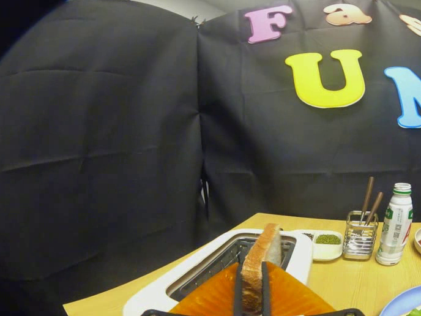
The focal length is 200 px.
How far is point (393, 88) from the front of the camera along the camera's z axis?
49.0cm

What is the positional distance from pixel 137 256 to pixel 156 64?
0.993 meters

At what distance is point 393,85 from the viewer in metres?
0.488

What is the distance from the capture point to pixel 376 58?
1.706ft

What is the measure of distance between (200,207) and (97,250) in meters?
0.574

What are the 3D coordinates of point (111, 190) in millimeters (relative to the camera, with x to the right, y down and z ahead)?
(-384, 125, 694)

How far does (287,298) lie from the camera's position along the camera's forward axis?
7.3 cm

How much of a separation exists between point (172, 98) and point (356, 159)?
0.853 m

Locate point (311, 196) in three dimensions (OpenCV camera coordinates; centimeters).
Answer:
(39.0, 16.8, 69.7)

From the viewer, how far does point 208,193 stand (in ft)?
3.401

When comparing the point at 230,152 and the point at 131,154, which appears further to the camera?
the point at 230,152

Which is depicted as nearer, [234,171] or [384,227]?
[384,227]

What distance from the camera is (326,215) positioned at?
650 millimetres

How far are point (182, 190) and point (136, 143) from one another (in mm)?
328

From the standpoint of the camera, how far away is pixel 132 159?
2.522 feet

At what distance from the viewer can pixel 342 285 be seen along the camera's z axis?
222 millimetres
